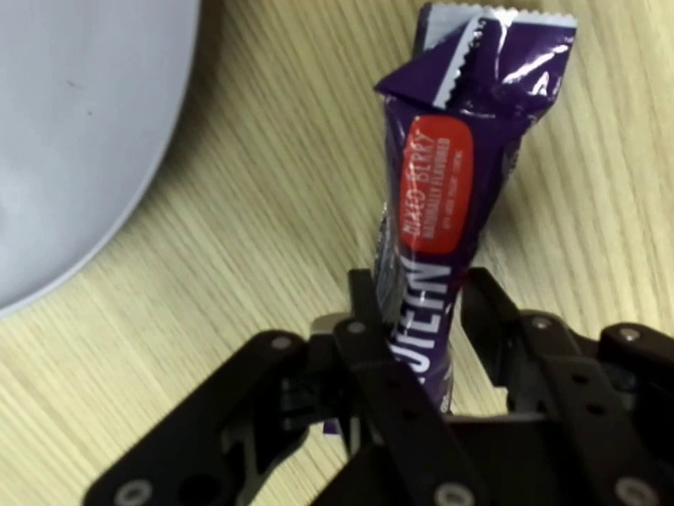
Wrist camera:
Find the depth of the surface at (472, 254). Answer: 146 millimetres
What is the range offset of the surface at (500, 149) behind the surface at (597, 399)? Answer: 47 millimetres
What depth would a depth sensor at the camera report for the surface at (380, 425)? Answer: 83 millimetres
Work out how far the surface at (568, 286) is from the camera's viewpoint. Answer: 184 millimetres
